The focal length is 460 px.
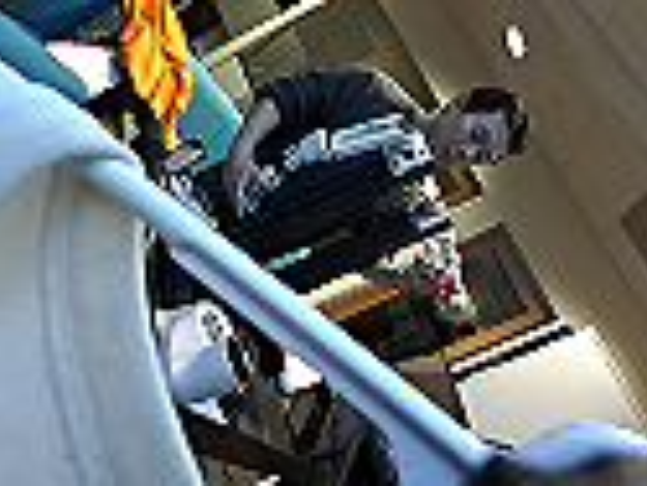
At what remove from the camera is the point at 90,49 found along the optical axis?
1456mm

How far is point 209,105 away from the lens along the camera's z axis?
1.983 meters

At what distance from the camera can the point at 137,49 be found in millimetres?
1500

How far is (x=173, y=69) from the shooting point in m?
1.630

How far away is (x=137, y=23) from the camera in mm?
1506

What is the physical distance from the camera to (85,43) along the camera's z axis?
148.4 cm

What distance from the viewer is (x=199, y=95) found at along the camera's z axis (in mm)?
1948

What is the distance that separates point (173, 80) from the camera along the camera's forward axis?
5.328 feet

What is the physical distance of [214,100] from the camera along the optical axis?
6.512 ft
